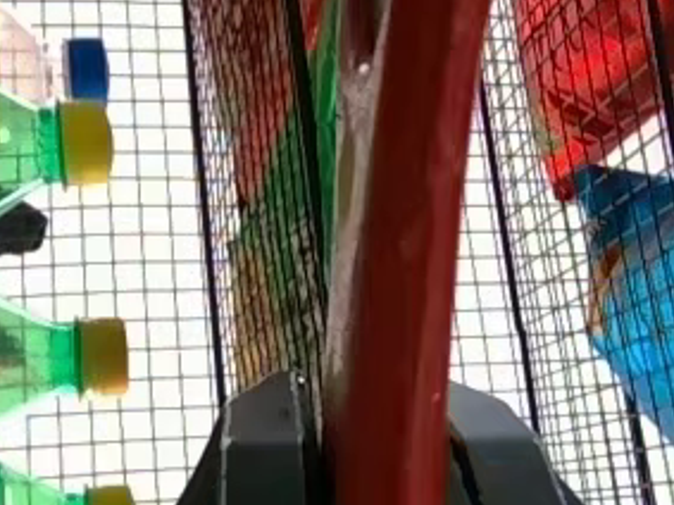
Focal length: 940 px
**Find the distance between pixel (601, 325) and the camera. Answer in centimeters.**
The camera is 37.3 cm from pixel (601, 325).

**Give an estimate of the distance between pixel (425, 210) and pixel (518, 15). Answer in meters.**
Straight line: 0.394 m.

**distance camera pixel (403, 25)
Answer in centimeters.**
6.1 cm or so.

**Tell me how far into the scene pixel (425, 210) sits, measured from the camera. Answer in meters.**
Its depth is about 0.061 m.

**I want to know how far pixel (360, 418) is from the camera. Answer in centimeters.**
It's 6.3 cm away.

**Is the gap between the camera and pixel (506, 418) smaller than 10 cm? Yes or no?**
yes

